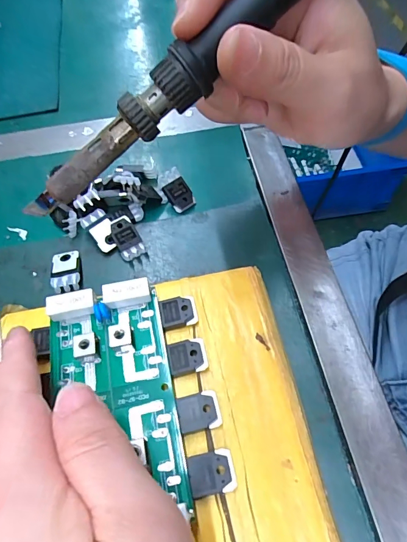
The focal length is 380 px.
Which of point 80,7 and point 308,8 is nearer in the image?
point 308,8

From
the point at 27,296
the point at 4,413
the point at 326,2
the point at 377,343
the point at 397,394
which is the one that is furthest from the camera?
the point at 377,343

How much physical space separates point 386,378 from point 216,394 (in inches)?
9.07

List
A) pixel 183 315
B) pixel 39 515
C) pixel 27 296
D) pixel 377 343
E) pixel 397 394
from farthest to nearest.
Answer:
1. pixel 377 343
2. pixel 397 394
3. pixel 27 296
4. pixel 183 315
5. pixel 39 515

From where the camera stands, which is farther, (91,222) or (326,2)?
(91,222)

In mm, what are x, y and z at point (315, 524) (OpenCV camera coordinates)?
(44, 99, 147)

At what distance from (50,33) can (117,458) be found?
1.291ft

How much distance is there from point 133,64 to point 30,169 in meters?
0.158

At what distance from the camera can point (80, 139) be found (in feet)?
0.919

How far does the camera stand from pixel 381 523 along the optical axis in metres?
0.157

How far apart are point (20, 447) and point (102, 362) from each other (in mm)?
61

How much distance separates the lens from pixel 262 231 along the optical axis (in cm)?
23.8

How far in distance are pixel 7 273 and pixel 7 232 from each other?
0.111ft

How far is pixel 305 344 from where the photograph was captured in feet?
0.648

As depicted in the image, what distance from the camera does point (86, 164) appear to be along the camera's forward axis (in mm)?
153

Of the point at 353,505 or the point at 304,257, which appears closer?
the point at 353,505

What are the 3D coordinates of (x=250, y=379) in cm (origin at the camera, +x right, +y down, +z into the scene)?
(2.2, 5.1, 17.7)

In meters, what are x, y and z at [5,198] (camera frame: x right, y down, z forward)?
(-0.137, -0.050, 0.262)

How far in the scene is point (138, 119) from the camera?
0.145m

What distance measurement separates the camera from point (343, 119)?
0.164 metres

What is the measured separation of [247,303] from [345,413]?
0.070 meters

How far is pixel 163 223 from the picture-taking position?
0.803ft

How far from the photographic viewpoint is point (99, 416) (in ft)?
0.415
